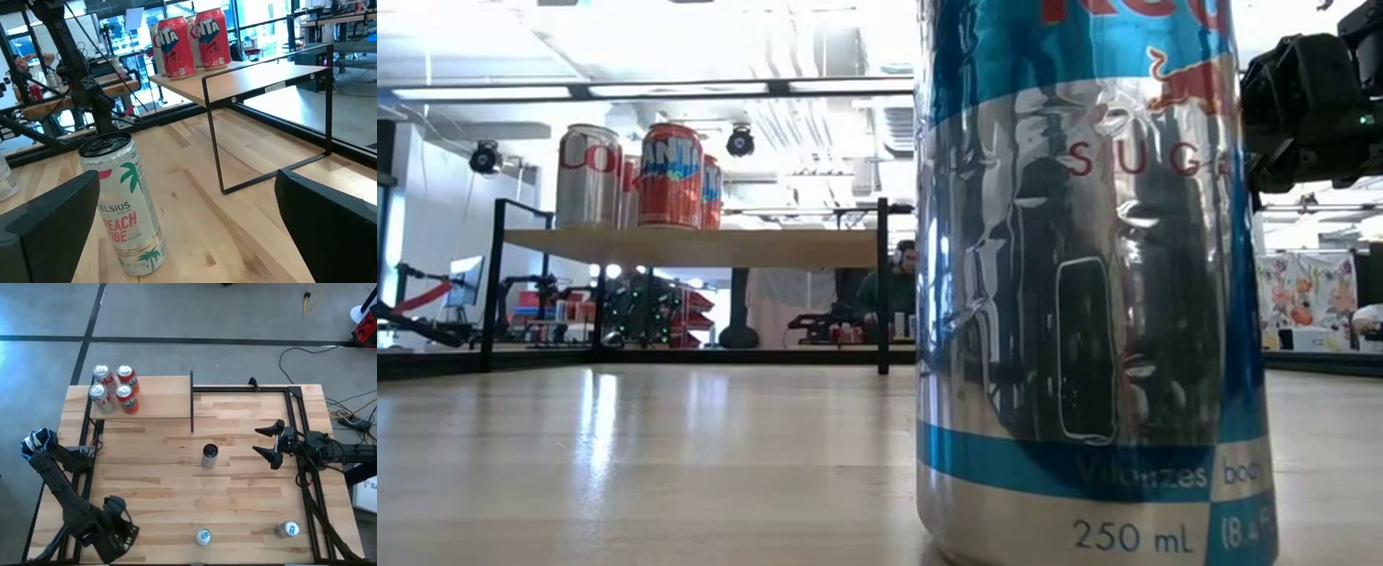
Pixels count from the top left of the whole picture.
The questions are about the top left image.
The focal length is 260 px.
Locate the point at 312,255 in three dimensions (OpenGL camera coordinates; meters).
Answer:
(0.045, -0.042, -0.096)

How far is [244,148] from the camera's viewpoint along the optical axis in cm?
52.4

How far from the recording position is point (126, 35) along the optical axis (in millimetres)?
2813

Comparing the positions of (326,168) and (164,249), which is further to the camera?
(326,168)

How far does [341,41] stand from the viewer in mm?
3451

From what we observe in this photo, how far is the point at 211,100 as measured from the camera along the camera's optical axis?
1.106 ft

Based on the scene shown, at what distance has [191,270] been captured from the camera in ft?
0.919

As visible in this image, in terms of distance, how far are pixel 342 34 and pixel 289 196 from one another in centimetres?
428.1

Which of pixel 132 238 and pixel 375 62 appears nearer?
pixel 132 238

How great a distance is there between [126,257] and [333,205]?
0.244 metres

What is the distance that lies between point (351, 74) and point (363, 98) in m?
1.127

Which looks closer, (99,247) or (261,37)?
(99,247)

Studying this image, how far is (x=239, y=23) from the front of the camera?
3375mm

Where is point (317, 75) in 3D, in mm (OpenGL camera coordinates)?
(182, 95, -376)

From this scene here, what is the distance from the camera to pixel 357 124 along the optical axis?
242.8 cm

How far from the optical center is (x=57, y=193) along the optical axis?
76 millimetres

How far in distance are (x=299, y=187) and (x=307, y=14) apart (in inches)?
152.27
